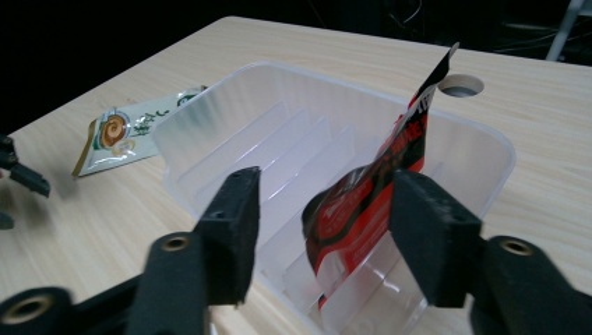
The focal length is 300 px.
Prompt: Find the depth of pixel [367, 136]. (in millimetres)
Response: About 244 millimetres.

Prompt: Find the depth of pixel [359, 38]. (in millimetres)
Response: About 492 millimetres.

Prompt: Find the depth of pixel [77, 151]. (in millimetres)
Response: About 417 millimetres.

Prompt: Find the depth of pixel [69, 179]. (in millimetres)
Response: About 376 millimetres.

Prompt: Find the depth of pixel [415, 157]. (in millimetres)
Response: About 167 millimetres.

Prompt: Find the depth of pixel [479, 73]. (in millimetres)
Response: About 368 millimetres.

